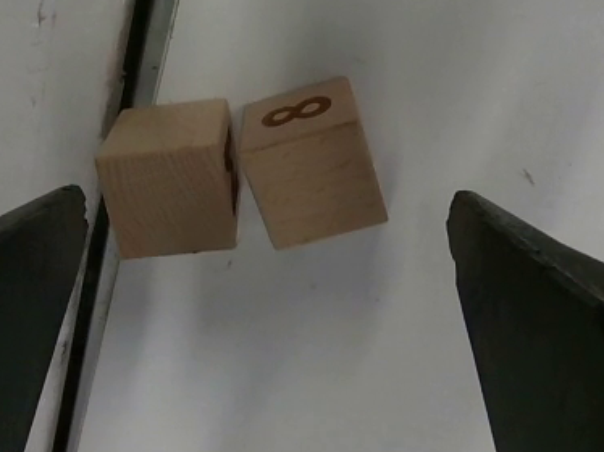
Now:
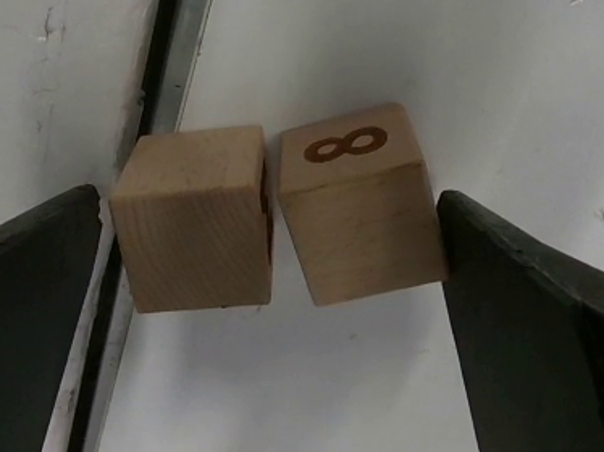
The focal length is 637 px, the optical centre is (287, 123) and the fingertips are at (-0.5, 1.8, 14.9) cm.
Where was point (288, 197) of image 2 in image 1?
[246, 154]
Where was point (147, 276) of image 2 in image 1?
[129, 226]
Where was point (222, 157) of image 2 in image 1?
[191, 123]
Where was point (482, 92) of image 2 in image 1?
[417, 68]
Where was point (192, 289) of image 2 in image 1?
[168, 237]
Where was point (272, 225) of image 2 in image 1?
[237, 183]
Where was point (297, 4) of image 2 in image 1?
out of view
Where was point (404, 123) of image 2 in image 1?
[347, 92]
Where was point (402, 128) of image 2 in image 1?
[345, 96]
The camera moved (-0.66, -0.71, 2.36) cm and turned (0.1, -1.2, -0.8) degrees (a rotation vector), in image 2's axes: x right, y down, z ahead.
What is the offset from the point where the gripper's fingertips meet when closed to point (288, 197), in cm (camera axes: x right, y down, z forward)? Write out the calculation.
In image 1: (246, 154)
Lens distortion: small
Without the rotation = (246, 154) rotated by (-0.1, 1.2, 0.8) degrees = (259, 155)
Disparity in y = 155 - 197 = -42 px
Pixels from centre = 155 - 123 = 32 px
Depth = (focal length * move down - pixels from centre * move ahead) / disparity = (637 * (-0.71) - 32 * 2.36) / (-42) = (-452.27 - 75.52) / (-42) = -527.79 / (-42) = 12.6 cm
Right of the camera = (x - centre x) * depth / focal length = (288 - 287) * 12.6 / 637 = 0.0 cm
Down from the camera = (y - centre y) * depth / focal length = (197 - 123) * 12.6 / 637 = 1.5 cm
From the fingertips = (right, down, depth) - fingertips = (0.0, 1.5, 12.6) - (-0.5, 1.8, 14.9) = (0.5, -0.3, -2.3) cm
Is that point where the fingertips would close? no
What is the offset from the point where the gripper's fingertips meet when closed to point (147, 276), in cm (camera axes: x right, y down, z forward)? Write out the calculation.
In image 1: (129, 226)
Lens distortion: small
Without the rotation = (129, 226) rotated by (-0.1, 1.2, 0.8) degrees = (142, 225)
Disparity in y = 225 - 276 = -51 px
Pixels from centre = 225 - 123 = 102 px
Depth = (focal length * move down - pixels from centre * move ahead) / disparity = (637 * (-0.71) - 102 * 2.36) / (-51) = (-452.27 - 240.72) / (-51) = -692.99 / (-51) = 13.6 cm
Right of the camera = (x - centre x) * depth / focal length = (147 - 287) * 13.6 / 637 = -3.0 cm
Down from the camera = (y - centre y) * depth / focal length = (276 - 123) * 13.6 / 637 = 3.3 cm
From the fingertips = (right, down, depth) - fingertips = (-3.0, 3.3, 13.6) - (-0.5, 1.8, 14.9) = (-2.5, 1.5, -1.3) cm
Is that point where the fingertips would close? maybe
